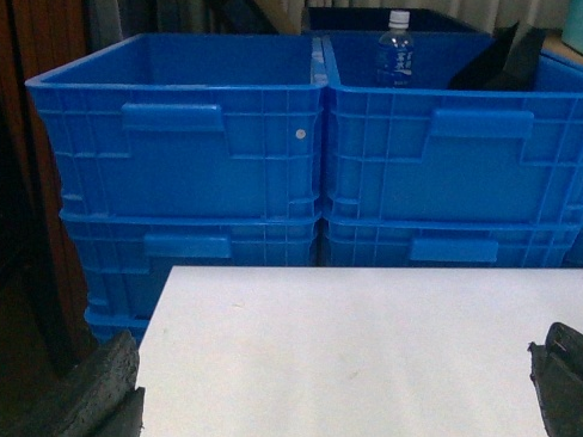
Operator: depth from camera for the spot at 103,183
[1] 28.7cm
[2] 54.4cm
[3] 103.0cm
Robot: [2] 54.4cm
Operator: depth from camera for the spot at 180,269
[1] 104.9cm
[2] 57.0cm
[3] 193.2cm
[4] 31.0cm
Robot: [2] 57.0cm
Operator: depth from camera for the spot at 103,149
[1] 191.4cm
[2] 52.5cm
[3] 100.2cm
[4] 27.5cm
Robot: [2] 52.5cm
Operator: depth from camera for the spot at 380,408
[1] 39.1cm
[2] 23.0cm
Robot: [1] 39.1cm
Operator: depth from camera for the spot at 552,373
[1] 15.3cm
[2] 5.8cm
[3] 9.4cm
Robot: [3] 9.4cm
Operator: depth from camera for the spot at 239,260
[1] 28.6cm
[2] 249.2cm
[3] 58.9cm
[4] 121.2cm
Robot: [3] 58.9cm
